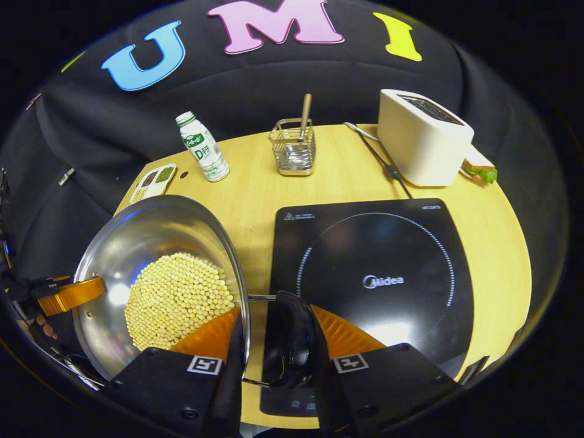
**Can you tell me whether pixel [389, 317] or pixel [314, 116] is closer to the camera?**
Pixel [389, 317]

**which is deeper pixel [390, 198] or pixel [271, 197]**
Pixel [271, 197]

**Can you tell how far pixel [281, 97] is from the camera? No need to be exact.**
55 cm

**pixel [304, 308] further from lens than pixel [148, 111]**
No

